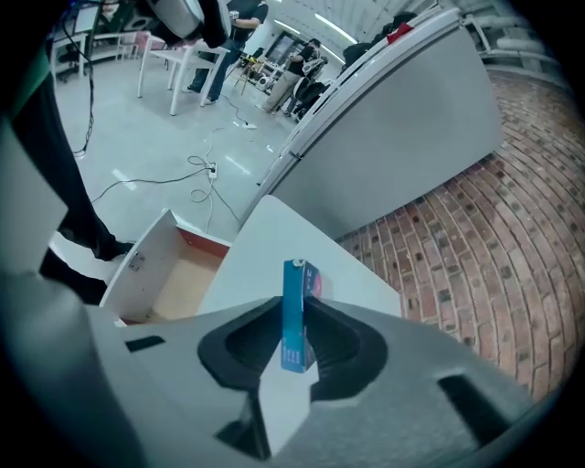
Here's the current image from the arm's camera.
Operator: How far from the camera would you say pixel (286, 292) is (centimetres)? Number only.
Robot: 11.0
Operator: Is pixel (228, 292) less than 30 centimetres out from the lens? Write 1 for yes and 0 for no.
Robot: 1
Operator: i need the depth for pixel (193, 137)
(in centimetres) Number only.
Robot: 101.1
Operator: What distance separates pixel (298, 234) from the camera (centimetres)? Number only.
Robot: 24.3
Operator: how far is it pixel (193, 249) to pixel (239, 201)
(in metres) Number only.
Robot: 0.764
